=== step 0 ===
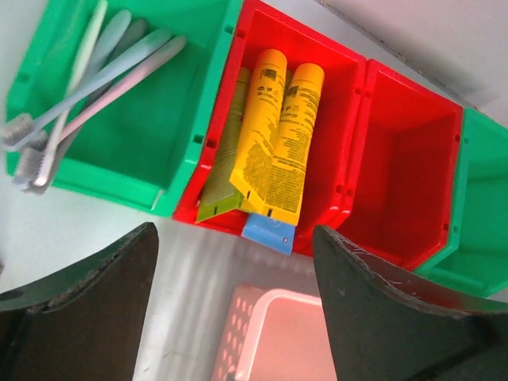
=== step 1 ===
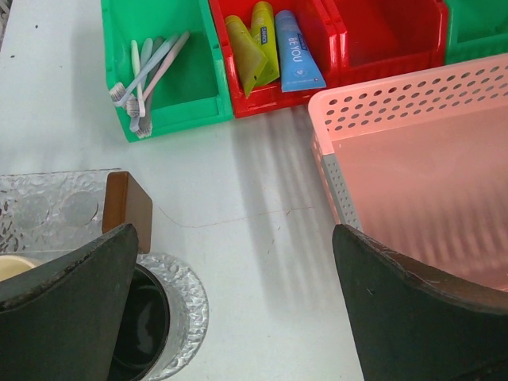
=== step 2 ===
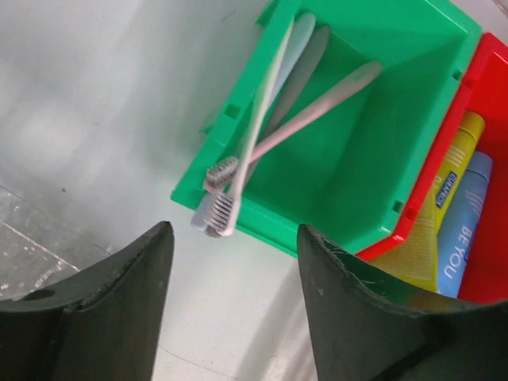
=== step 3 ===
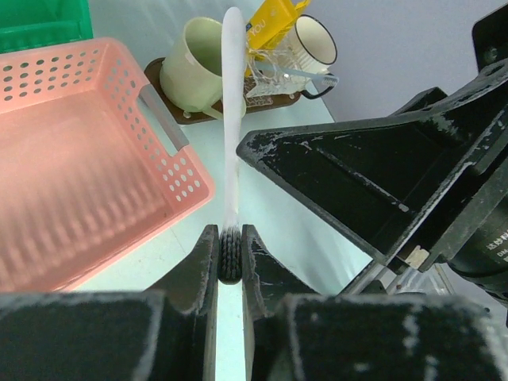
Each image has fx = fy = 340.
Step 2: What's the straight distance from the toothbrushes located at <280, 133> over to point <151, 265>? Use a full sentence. A straight line from the toothbrushes located at <280, 133> to point <151, 265> would be 0.138 metres long.
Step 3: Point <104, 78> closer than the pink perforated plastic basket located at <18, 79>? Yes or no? No
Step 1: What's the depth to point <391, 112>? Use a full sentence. From where the picture was taken, point <391, 112> is about 0.370 metres away.
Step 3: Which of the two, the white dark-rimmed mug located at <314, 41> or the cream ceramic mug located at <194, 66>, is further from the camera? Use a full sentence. Out of the white dark-rimmed mug located at <314, 41> and the cream ceramic mug located at <194, 66>, the one further from the camera is the white dark-rimmed mug.
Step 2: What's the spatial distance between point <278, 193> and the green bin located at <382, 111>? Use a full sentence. Point <278, 193> and the green bin located at <382, 111> sit about 0.098 metres from each other.
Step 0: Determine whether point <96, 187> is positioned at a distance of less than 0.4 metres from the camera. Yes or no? Yes
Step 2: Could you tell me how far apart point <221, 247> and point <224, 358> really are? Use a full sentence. Taking depth into account, point <221, 247> and point <224, 358> are 0.088 metres apart.
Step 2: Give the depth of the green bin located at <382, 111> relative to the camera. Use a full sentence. Along the camera's viewing axis, the green bin located at <382, 111> is 0.257 metres out.
